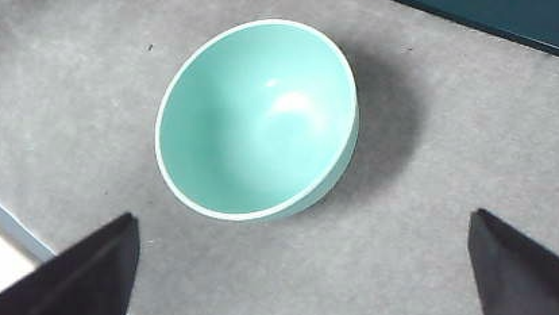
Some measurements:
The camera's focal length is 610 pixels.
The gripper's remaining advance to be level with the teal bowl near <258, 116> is 25 cm.
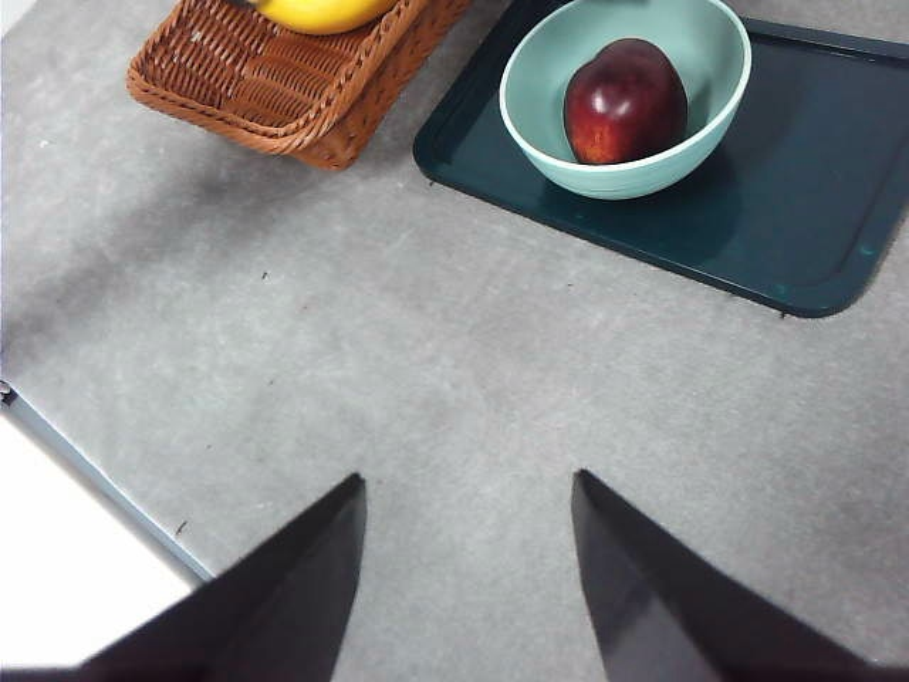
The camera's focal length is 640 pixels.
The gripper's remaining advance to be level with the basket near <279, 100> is 39 cm.
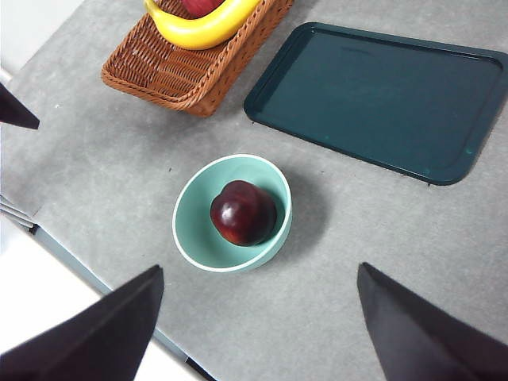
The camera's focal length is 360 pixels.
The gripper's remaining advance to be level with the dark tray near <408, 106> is 28 cm.
